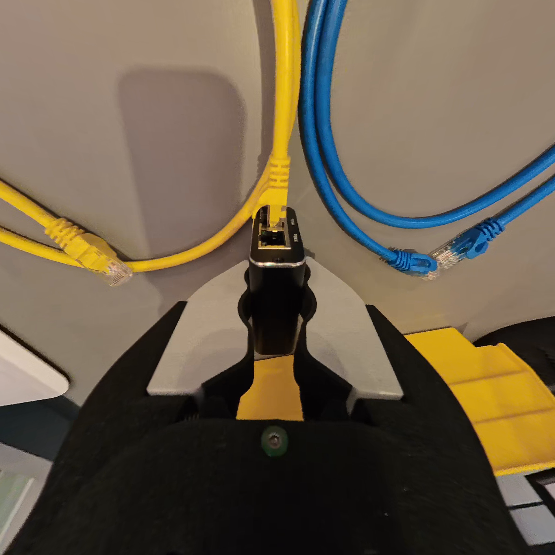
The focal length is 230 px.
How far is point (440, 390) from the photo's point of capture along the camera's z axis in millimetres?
64

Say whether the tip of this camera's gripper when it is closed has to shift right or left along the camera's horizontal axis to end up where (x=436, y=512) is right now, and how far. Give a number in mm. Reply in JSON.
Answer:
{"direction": "right", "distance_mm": 29}

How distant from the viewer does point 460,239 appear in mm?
149

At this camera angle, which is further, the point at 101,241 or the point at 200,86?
the point at 101,241

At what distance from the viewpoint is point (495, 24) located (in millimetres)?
90

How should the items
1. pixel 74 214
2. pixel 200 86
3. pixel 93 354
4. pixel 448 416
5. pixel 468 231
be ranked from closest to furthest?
1. pixel 448 416
2. pixel 200 86
3. pixel 74 214
4. pixel 468 231
5. pixel 93 354

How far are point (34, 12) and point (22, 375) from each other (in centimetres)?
22.7

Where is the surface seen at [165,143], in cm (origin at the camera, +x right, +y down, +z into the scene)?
(-4.9, -5.8, 10.1)

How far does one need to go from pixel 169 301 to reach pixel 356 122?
0.149 m

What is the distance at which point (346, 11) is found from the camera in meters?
0.083

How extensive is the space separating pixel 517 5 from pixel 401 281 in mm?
134

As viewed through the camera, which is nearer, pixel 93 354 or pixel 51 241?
pixel 51 241

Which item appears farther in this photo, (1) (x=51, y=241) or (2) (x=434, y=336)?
(2) (x=434, y=336)

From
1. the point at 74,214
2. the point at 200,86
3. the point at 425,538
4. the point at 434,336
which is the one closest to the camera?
the point at 425,538

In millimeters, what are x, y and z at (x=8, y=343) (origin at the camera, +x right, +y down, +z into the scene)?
(-182, 45, 158)

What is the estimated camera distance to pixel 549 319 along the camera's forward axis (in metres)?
0.221

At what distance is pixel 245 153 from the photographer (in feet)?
0.353

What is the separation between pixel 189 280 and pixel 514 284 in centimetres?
25.0

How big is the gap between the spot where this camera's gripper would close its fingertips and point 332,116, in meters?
0.079

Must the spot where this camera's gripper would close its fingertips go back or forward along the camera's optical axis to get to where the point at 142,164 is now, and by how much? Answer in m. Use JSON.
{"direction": "back", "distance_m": 0.039}

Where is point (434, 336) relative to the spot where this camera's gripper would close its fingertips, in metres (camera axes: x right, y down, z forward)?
(0.141, 0.061, 0.062)

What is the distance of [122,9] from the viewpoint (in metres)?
0.077

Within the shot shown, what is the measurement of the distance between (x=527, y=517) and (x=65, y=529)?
3349 millimetres

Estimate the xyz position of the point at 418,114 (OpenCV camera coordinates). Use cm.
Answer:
(6.4, -7.4, 10.6)

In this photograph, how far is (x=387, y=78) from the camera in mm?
96

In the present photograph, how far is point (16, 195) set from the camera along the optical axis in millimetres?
102

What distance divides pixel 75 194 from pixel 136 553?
0.434ft
